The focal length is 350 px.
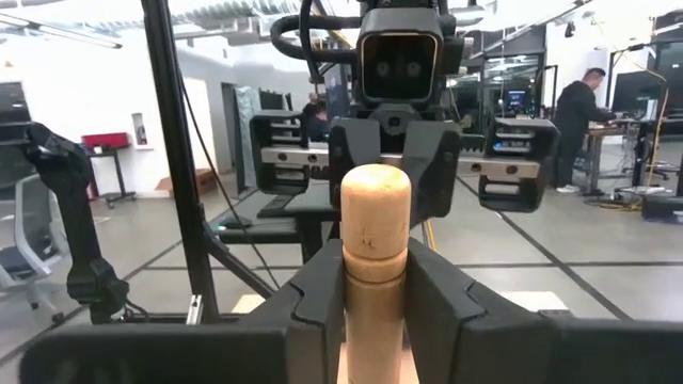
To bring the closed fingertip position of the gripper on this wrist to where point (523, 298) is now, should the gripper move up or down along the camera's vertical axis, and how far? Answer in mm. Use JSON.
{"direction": "down", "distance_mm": 220}

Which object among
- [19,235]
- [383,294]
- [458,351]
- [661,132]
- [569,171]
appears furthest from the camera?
[569,171]

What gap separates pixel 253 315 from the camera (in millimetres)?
61

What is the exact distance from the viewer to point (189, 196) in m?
0.644

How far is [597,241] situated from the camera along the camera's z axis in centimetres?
311.6

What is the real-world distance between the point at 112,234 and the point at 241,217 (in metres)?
3.726

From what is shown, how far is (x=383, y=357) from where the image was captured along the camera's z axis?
98mm

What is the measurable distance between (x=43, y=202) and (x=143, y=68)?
377.5cm

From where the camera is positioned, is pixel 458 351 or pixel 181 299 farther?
pixel 181 299

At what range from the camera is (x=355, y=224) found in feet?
0.277

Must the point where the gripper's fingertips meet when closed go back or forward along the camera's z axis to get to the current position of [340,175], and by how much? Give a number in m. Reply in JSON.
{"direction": "forward", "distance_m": 0.094}

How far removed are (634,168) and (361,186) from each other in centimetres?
545.3

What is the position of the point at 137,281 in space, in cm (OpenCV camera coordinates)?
(-170.5, 73.8, 290.9)

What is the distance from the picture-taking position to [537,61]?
17.832ft

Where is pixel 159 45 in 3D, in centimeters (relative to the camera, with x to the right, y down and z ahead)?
(-30.5, -25.4, 58.5)

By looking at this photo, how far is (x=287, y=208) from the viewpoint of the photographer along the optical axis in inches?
46.43

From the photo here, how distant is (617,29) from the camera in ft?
15.928

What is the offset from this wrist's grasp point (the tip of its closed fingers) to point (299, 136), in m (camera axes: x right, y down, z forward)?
(-0.037, -0.057, 0.121)

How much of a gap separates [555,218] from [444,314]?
440.3 centimetres

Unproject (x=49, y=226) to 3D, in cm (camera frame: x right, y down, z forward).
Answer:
(-208.9, 23.6, 247.5)

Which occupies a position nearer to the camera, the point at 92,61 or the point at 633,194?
the point at 633,194

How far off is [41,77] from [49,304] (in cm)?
398.6

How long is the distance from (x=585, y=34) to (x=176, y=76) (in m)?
6.351

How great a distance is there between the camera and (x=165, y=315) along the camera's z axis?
0.791 meters

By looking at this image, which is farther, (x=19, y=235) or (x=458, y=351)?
(x=19, y=235)

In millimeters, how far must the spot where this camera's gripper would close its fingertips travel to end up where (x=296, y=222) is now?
1118

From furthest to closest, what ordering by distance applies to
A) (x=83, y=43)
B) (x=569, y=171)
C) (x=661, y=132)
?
(x=83, y=43)
(x=569, y=171)
(x=661, y=132)
